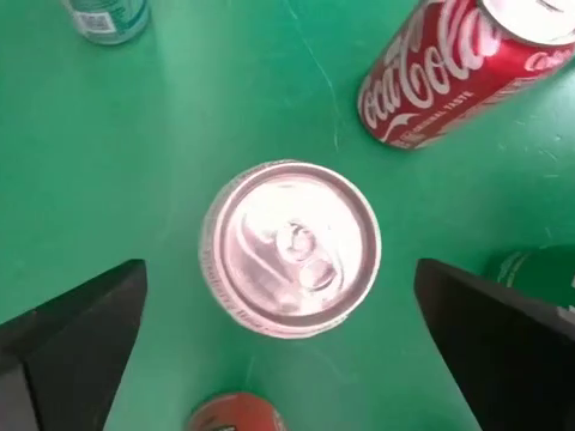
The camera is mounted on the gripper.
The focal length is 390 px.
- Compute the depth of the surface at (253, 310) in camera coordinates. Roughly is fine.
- Around 13 cm
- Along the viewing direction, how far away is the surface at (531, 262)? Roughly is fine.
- Around 23 cm
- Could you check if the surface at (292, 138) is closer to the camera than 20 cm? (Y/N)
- N
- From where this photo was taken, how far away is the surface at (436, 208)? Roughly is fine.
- Around 27 cm
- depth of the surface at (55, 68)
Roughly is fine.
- Around 24 cm
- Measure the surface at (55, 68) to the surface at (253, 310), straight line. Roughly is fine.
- Around 22 cm
